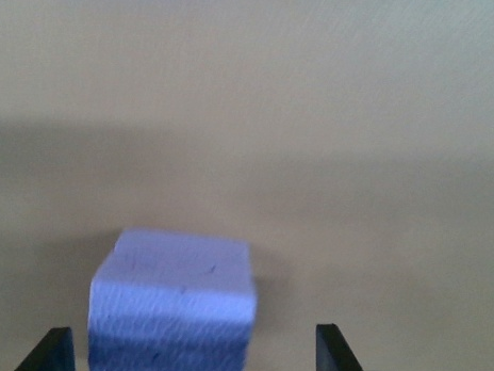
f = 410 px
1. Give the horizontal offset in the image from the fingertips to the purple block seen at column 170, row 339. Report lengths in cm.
0.7 cm left
